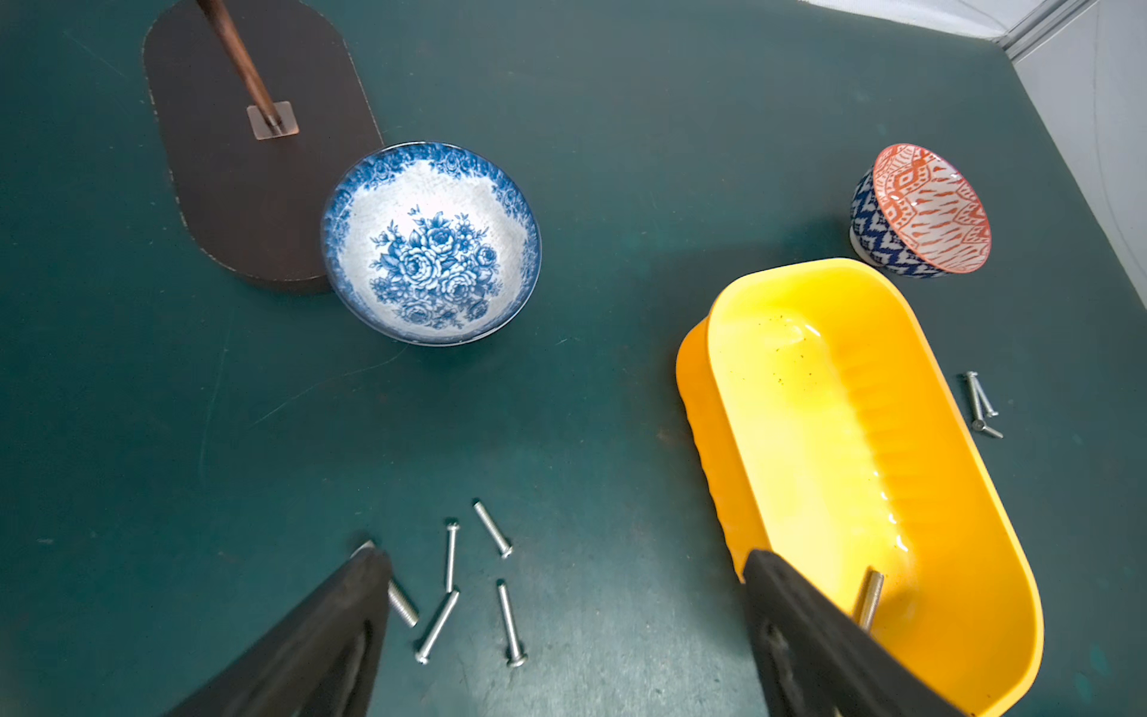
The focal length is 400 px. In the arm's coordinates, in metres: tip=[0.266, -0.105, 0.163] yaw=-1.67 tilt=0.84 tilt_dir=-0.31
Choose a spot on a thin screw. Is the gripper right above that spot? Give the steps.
Thin screw: at (480, 509)
Going straight down, the gripper lands at: (508, 530)
Offset right in the image ≈ -0.017 m
Offset up in the image ≈ 0.011 m
Image right, in the arm's axes = (cos(yaw), sin(yaw)) = (cos(-1.67), sin(-1.67)) = (-0.099, -0.995)
Image up, in the arm's axes = (-sin(yaw), cos(yaw)) = (0.995, -0.099)
Move = offset right · image right + offset up · image up = -0.017 · (-0.099, -0.995) + 0.011 · (0.995, -0.099) = (0.013, 0.016) m
New position = tip + move = (0.266, -0.105) + (0.013, 0.016) = (0.279, -0.089) m
Length of the move = √(0.013² + 0.016²) = 0.021 m
Lined up (within 0.02 m)? 0.021 ≥ 0.02, so no
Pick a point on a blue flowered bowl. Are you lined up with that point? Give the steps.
Blue flowered bowl: at (432, 242)
Going straight down, the gripper lands at: (508, 530)
Offset right in the image ≈ -0.059 m
Offset up in the image ≈ 0.165 m
Image right, in the arm's axes = (cos(yaw), sin(yaw)) = (cos(-1.67), sin(-1.67)) = (-0.099, -0.995)
Image up, in the arm's axes = (-sin(yaw), cos(yaw)) = (0.995, -0.099)
Move = offset right · image right + offset up · image up = -0.059 · (-0.099, -0.995) + 0.165 · (0.995, -0.099) = (0.170, 0.042) m
New position = tip + move = (0.266, -0.105) + (0.170, 0.042) = (0.436, -0.063) m
Length of the move = √(0.170² + 0.042²) = 0.175 m
Lined up (within 0.02 m)? 0.175 ≥ 0.02, so no
